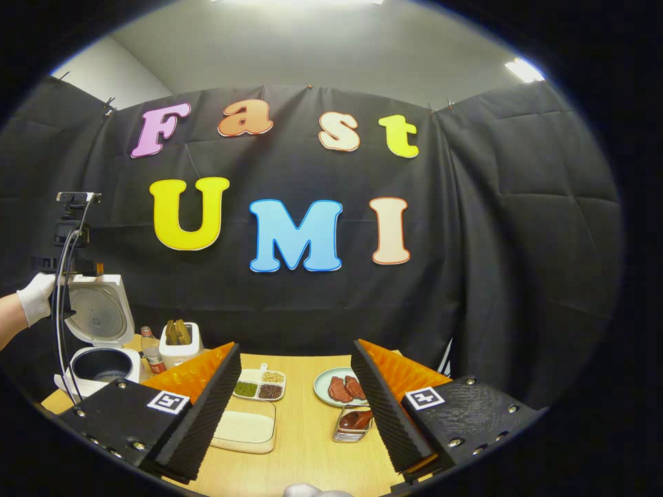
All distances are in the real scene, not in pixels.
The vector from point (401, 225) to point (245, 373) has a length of 85.7cm.
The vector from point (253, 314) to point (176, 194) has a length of 59.9cm.
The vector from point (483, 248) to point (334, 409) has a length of 86.9cm.
